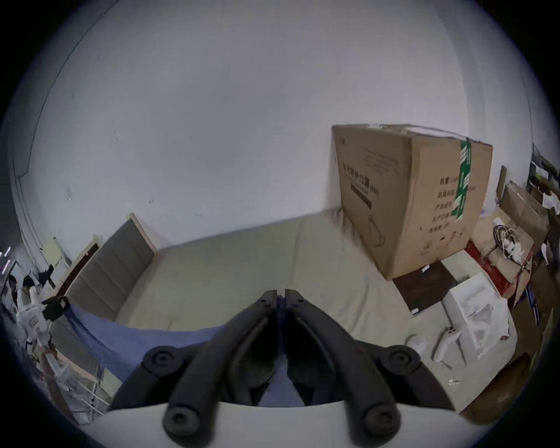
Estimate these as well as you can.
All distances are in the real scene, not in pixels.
What's the length of the vector from the point at <150, 246> to the point at <320, 204>?
=> about 137 centimeters
what depth is the point at <246, 106> at
=> about 71 centimeters
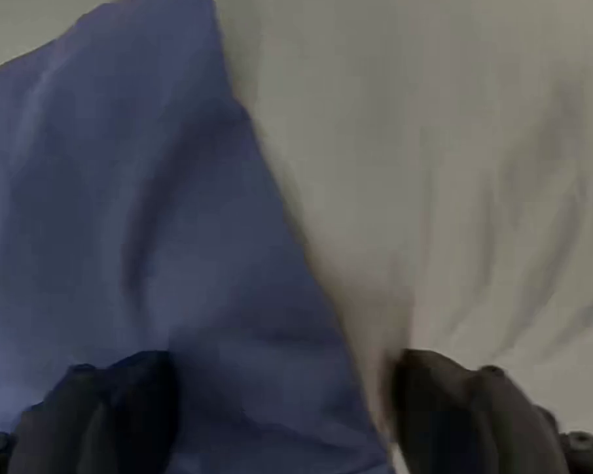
What's the length of the vector from the point at <370, 0> to the point at <78, 193>?
=> about 15 centimeters
what depth is the point at <262, 370> at
=> about 10 centimeters
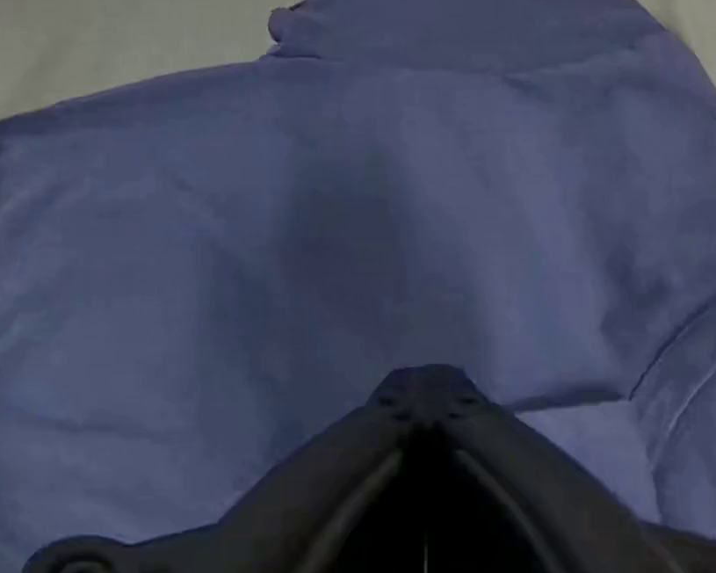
What's the length of the vector from the point at <599, 25> to the point at <648, 484>?
=> about 21 centimeters
what depth is the point at <617, 397> at
=> about 16 centimeters
